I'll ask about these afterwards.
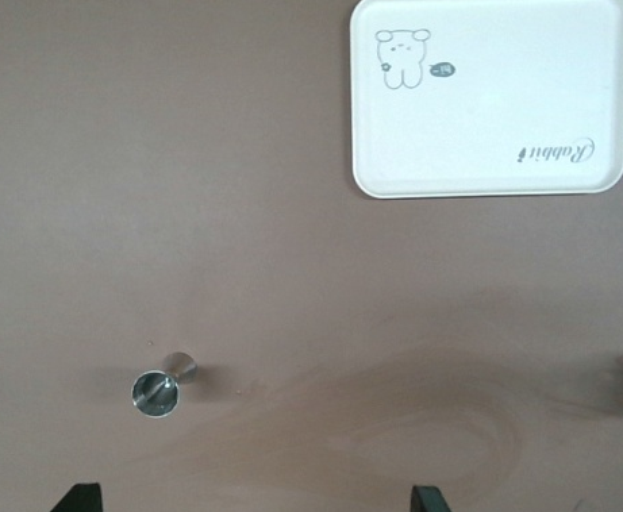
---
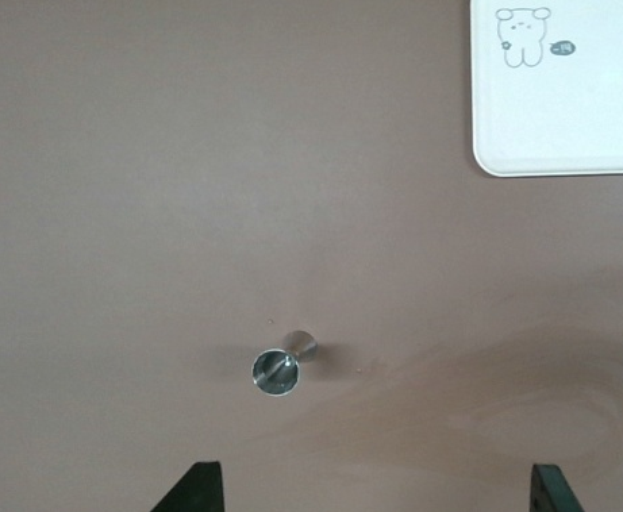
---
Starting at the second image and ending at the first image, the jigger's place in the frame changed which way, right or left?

left

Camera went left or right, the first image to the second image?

left

